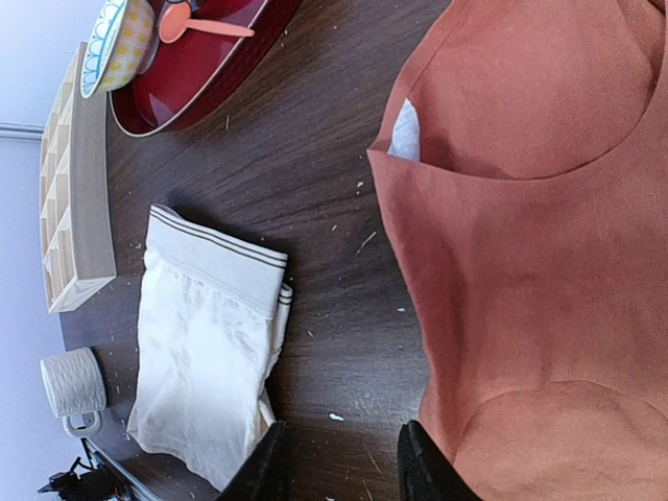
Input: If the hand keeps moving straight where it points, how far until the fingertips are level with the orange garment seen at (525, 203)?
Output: About 42 mm along the axis.
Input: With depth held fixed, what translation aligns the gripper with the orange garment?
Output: 61 mm to the right and 58 mm up, roughly.
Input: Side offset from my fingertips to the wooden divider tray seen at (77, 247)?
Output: Looks like 282 mm to the left.
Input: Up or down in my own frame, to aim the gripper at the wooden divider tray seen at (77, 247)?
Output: In gripper coordinates, the vertical direction toward the wooden divider tray seen at (77, 247) is down.
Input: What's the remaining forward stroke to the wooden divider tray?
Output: Still 222 mm.
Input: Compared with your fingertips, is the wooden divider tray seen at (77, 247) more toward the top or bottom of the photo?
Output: The wooden divider tray seen at (77, 247) is nearer the top of the photo than the fingertips.
